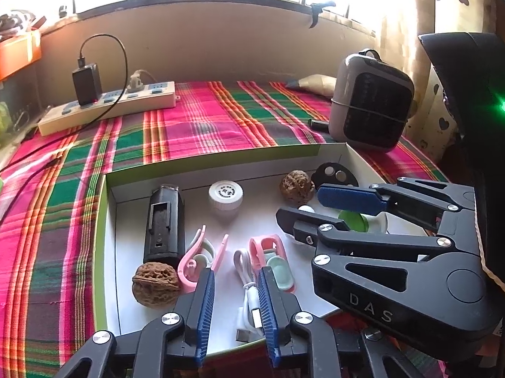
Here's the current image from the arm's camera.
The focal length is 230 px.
How wide do my fingers need to spread to hold the white round cap at (225, 195) in centimetres? Leave out the unit.
Answer:
2.6
What distance is the white round cap at (225, 195) from the camera at in centimetres? Leave out the unit.
Answer:
17.5
